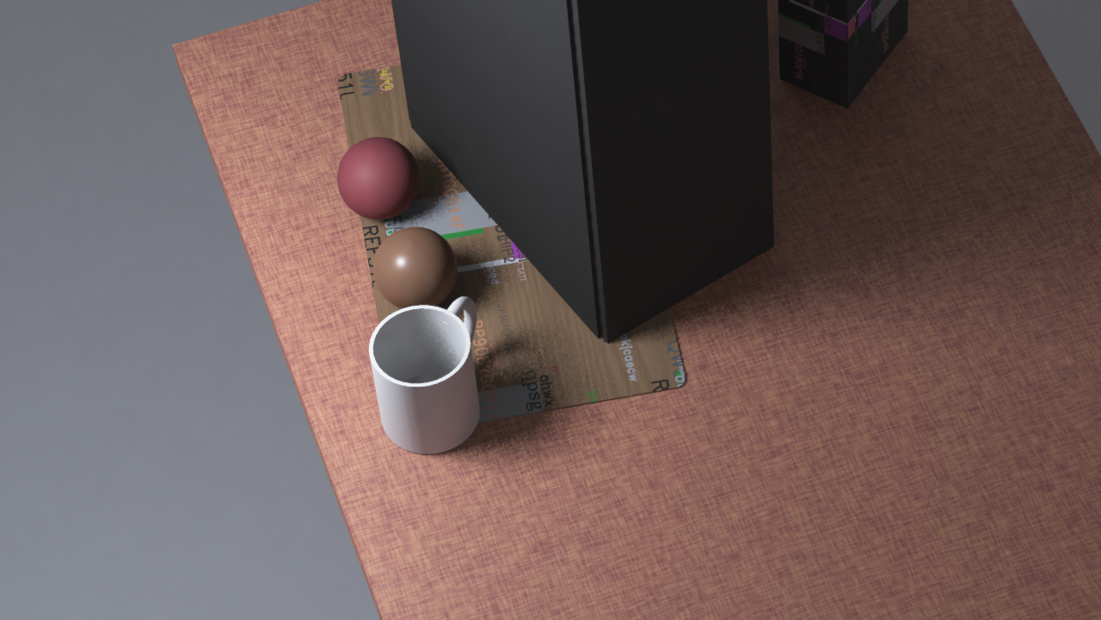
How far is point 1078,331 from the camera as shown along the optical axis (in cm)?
278.5

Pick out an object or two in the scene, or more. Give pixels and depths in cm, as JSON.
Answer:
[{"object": "ball", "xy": [378, 178], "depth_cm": 284.8}]

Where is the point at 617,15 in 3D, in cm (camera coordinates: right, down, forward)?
(4.7, -20.8, 252.9)

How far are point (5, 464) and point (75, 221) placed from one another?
0.316 m

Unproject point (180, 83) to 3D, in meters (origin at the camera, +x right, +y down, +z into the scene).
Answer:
(-0.406, -0.248, 3.911)

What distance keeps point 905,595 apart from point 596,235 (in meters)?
0.356

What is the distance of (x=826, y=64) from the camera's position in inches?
114.56

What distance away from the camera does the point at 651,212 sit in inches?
107.06

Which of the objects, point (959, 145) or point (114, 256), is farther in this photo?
point (114, 256)

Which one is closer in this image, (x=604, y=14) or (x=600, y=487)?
(x=604, y=14)

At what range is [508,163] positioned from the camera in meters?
2.784

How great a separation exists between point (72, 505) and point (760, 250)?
1.006 m

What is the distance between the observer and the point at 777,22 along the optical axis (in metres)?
3.001

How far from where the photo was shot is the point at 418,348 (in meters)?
2.768

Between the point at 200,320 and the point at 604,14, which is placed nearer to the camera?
the point at 604,14

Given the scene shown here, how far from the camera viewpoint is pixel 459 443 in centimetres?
275.6

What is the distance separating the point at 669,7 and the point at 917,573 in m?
0.465

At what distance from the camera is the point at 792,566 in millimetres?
2671
